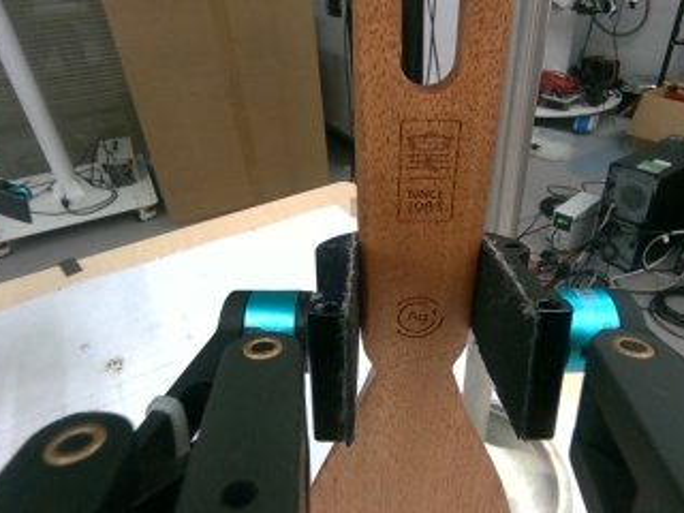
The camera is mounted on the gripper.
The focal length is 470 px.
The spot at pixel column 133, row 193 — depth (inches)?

83.8

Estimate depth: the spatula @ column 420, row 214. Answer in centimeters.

8.6

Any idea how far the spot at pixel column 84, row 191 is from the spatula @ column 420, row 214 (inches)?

93.4

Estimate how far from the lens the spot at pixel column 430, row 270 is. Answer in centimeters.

9.1

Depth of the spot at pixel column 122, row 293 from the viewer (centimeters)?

57.5

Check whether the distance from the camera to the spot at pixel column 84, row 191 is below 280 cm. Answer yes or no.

yes

